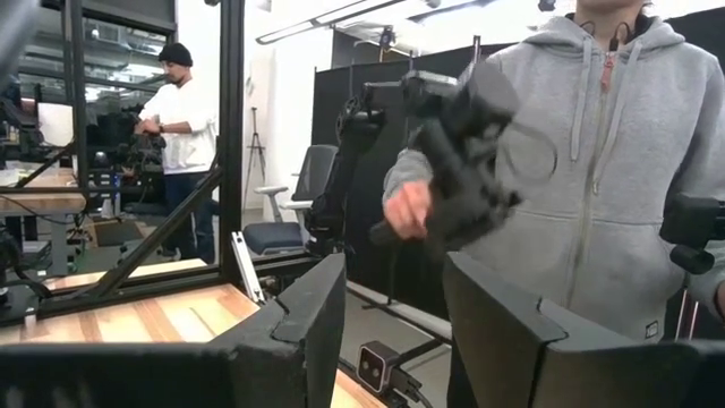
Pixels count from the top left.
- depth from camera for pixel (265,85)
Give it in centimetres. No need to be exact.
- 457 centimetres.
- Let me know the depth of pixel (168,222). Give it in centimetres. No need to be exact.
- 65 centimetres.
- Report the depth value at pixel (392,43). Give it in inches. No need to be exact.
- 180 inches.
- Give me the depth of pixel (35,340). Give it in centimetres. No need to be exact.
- 50 centimetres.
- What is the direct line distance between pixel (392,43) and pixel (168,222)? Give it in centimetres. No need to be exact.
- 449 centimetres.
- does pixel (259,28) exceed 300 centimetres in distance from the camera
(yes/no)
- Yes.
